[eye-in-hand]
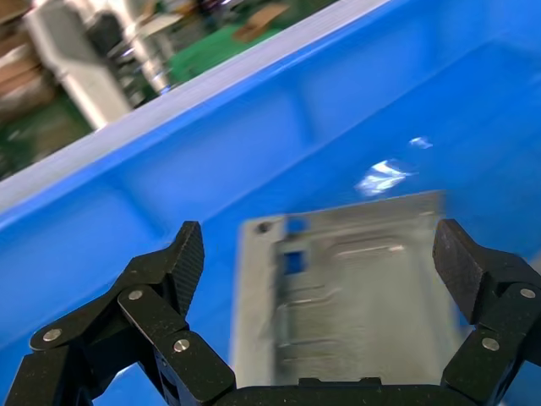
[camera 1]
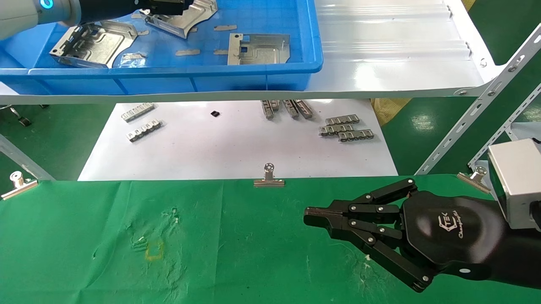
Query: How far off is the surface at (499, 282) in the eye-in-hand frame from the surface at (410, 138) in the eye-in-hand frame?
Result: 171 mm
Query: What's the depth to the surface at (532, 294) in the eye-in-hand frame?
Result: 95 mm
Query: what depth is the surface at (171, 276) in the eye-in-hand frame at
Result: 122 mm
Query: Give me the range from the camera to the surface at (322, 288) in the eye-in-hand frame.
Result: 210 mm
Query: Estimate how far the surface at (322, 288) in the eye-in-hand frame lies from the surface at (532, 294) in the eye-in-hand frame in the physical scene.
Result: 124 mm
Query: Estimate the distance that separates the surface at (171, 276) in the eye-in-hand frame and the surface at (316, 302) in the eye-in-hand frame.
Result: 107 mm
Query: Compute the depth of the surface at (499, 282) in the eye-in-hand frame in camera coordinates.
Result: 107 mm
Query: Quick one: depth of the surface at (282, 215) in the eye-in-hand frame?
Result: 251 mm
